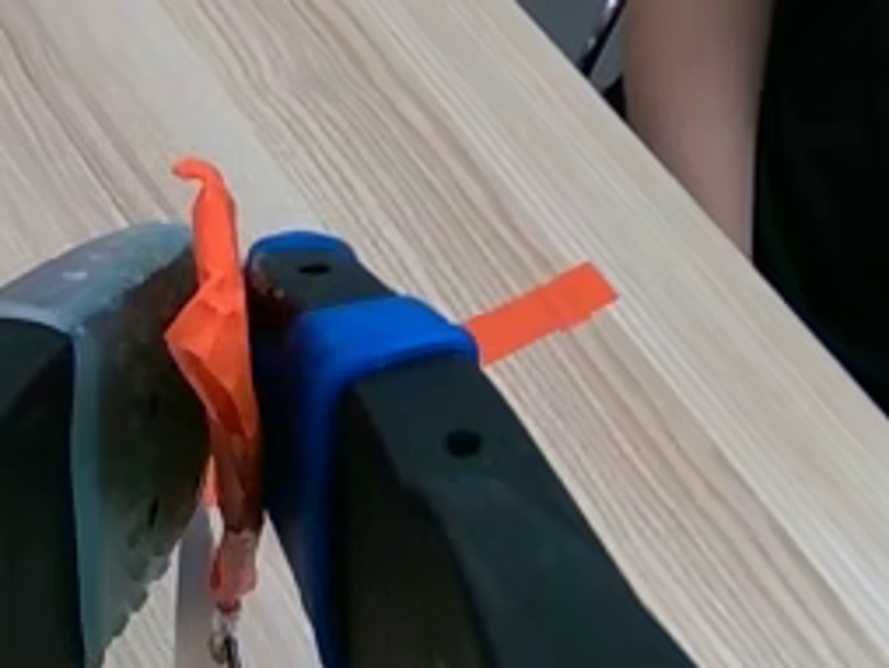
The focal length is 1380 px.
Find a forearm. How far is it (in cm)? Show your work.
Position in the image: (698, 33)
Edges: (629, 46), (765, 59)
Span in pixels = sqrt((765 - 629)^2 + (59 - 46)^2) = 137 px
Real span ≈ 7.4 cm
Depth = focal length * real span / span in pixels = 1380 * 7.4 / 137 = 74.5 cm
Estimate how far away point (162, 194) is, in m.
0.53
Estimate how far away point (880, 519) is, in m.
0.51
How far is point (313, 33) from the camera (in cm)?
59.3
